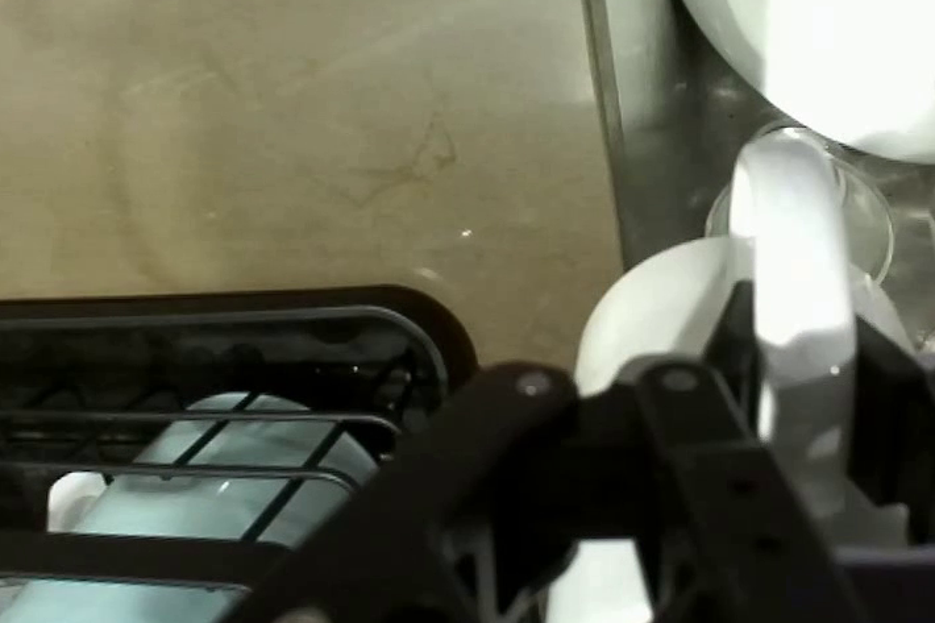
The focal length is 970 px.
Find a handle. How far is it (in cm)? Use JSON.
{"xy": [786, 191], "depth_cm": 15.6}
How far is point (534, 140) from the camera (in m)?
0.28
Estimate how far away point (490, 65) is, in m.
0.28
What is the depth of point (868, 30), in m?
0.37
